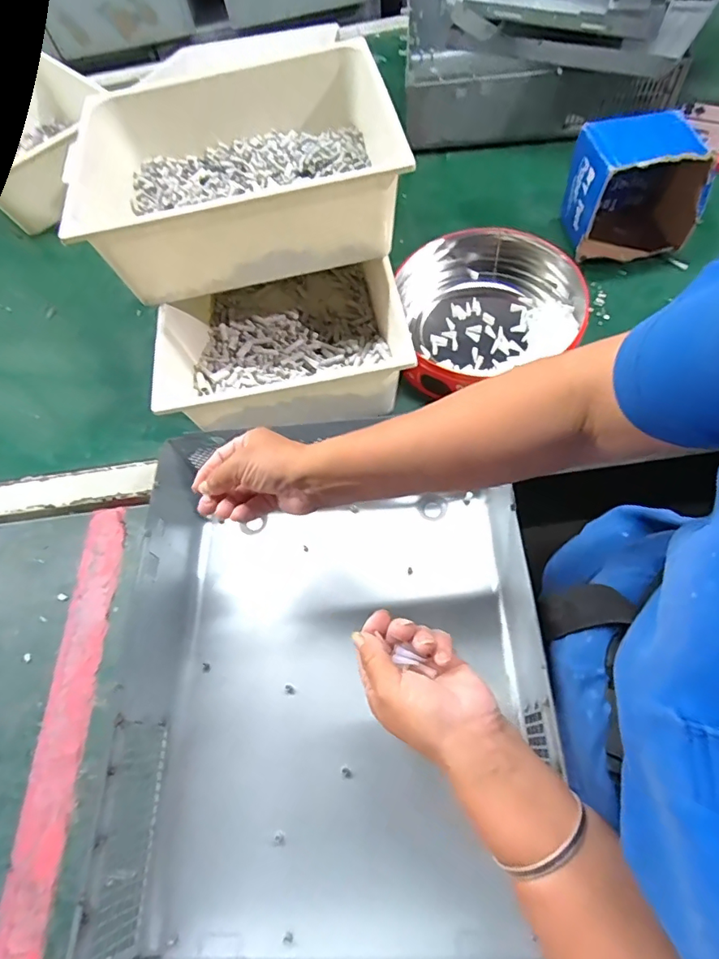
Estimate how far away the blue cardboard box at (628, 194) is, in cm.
66.1
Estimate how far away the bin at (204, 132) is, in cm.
59.6
